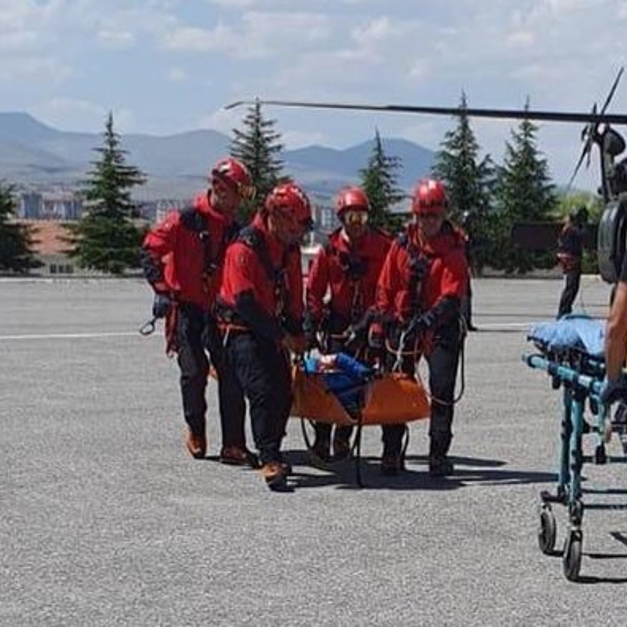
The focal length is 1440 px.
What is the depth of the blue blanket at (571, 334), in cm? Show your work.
Endpoints: (528, 329), (604, 342)
Real size: about 39.3 cm
Size in the image = sqrt((604 - 528)^2 + (342 - 329)^2) = 77 px
Depth = focal length * real size / size in the image = 1440 * 39.3 / 77 = 735.0 cm
